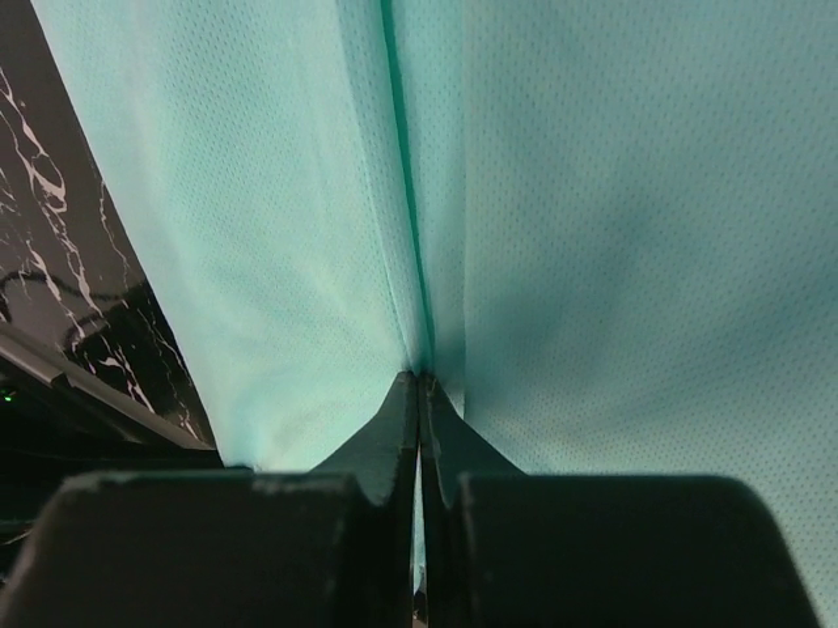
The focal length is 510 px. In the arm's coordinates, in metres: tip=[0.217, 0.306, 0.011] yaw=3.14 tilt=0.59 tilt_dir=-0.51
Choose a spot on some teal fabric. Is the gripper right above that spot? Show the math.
Teal fabric: pixel (559, 206)
Going straight down, the gripper lands at: (418, 386)
Offset right in the picture ≈ 0.035 m
Offset up in the picture ≈ 0.063 m
Picture right, in the arm's axes = (cos(yaw), sin(yaw)) = (cos(3.14), sin(3.14)) = (-1.000, 0.002)
Picture up, in the arm's axes = (-sin(yaw), cos(yaw)) = (-0.002, -1.000)
Move = offset right × picture right + offset up × picture up = 0.035 × (-1.000, 0.002) + 0.063 × (-0.002, -1.000) = (-0.035, -0.063) m
Target = tip + move = (0.217, 0.306) + (-0.035, -0.063) = (0.182, 0.243) m
Length of the move = √((-0.035)² + (-0.063)²) = 0.072 m
Lined up (within 0.02 m)? 0.072 ≥ 0.02, so no
